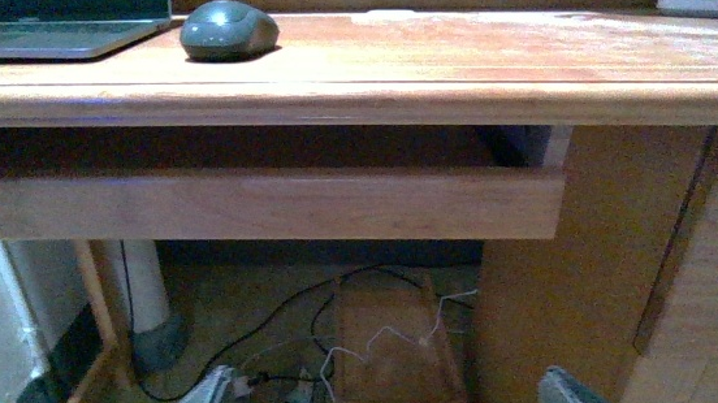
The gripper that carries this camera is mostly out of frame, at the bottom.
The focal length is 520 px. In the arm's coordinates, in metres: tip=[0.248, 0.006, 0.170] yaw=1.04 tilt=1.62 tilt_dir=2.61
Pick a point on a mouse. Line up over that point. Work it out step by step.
Mouse: pixel (230, 30)
Where the gripper would land: (381, 387)
Error right in the picture ≈ -0.090 m
Error up in the picture ≈ 0.338 m
Picture right, in the arm's axes = (cos(yaw), sin(yaw)) = (cos(1.04), sin(1.04)) = (0.506, 0.862)
Picture up, in the arm's axes = (-sin(yaw), cos(yaw)) = (-0.862, 0.506)
Move = error right · picture right + error up · picture up = -0.090 · (0.506, 0.862) + 0.338 · (-0.862, 0.506) = (-0.337, 0.093) m
New position = tip + move = (0.248, 0.006) + (-0.337, 0.093) = (-0.089, 0.099) m
Distance to move = √((-0.337)² + 0.093²) = 0.350 m
Lined up already (within 0.02 m)? 0.350 ≥ 0.02, so no
